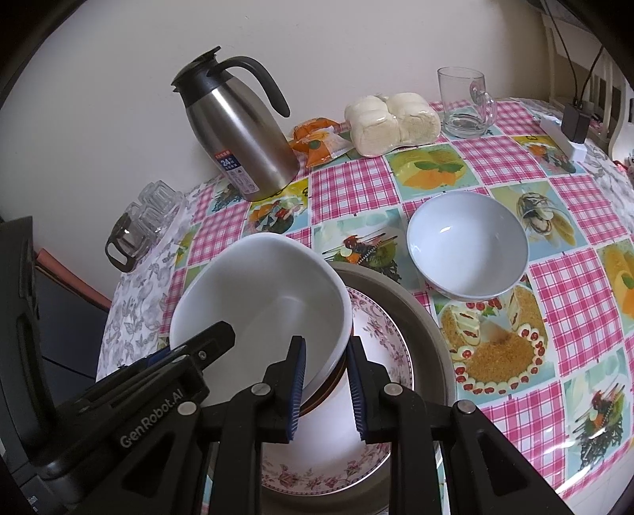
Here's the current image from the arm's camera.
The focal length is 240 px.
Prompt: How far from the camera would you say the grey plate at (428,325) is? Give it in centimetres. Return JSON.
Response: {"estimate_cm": 15.6}

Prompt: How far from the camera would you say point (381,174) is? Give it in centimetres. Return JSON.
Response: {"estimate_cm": 32.2}

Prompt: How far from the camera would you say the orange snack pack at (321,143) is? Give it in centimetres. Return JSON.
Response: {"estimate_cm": 35.8}

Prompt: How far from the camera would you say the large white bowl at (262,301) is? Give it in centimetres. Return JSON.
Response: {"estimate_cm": 18.1}

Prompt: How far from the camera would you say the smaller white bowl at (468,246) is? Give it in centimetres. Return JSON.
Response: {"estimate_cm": 21.3}

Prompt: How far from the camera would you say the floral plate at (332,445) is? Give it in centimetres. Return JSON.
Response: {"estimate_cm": 15.8}

